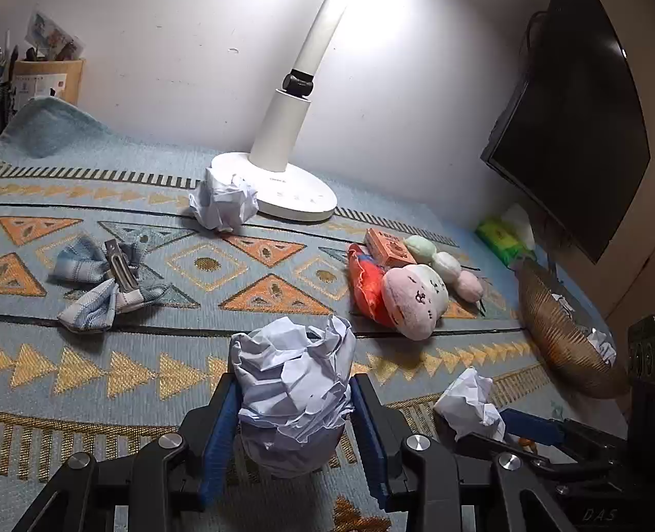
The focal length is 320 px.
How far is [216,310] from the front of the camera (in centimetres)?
18.1

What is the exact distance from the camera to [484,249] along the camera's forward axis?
24.21 inches

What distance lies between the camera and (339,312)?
23.2cm

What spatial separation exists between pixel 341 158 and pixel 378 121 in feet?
0.278

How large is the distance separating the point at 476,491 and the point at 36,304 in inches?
8.38

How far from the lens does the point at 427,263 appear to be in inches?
13.62

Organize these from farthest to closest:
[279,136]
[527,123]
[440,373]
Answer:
[527,123] → [279,136] → [440,373]

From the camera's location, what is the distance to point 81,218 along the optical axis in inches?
7.44

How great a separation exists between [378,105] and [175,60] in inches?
11.53

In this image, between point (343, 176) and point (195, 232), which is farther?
point (343, 176)

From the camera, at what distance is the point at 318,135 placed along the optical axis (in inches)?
17.18

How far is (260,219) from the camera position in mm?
294

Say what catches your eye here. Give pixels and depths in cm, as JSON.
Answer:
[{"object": "clip", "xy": [106, 281], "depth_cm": 14.4}, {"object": "patterned mat", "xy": [38, 369], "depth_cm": 9.6}, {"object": "white desk lamp", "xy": [280, 191], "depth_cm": 32.8}, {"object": "crumpled white paper ball", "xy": [288, 369], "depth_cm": 9.3}]

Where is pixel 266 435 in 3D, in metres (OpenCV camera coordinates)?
(-0.018, 0.052, 0.087)

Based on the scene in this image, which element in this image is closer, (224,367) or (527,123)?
(224,367)

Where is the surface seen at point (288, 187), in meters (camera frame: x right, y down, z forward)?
(-0.042, -0.090, 0.350)

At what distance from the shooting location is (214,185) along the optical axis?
0.742 feet

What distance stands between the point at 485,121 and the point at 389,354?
524 millimetres
